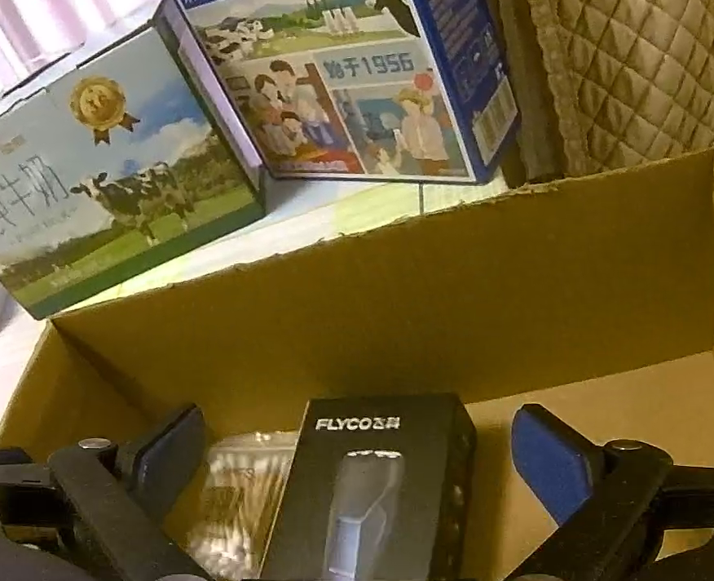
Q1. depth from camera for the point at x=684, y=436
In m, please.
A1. 0.260

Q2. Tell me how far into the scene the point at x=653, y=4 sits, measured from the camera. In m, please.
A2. 0.434

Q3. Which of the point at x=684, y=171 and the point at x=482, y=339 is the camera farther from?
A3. point at x=482, y=339

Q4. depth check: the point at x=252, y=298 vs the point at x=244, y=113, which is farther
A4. point at x=244, y=113

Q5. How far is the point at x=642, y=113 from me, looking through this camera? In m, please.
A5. 0.484

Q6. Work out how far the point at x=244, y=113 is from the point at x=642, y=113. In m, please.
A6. 0.355

